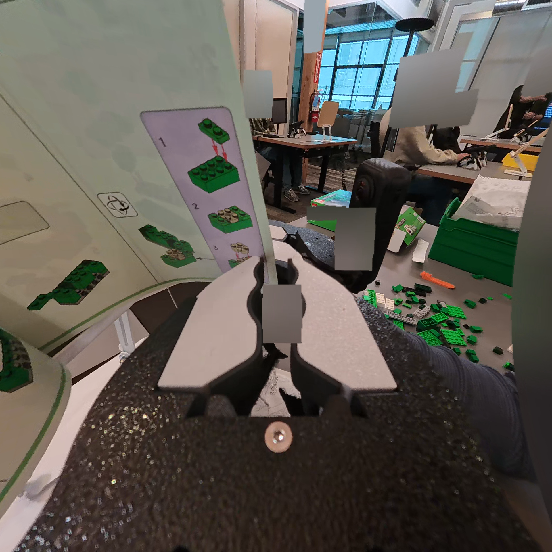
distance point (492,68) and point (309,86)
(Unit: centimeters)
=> 470 centimeters
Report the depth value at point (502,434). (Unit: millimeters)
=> 234 millimeters
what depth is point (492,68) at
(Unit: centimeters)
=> 483 centimeters
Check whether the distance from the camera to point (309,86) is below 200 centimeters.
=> no
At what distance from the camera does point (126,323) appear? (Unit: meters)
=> 0.28 meters
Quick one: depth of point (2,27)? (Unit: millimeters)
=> 71 millimeters
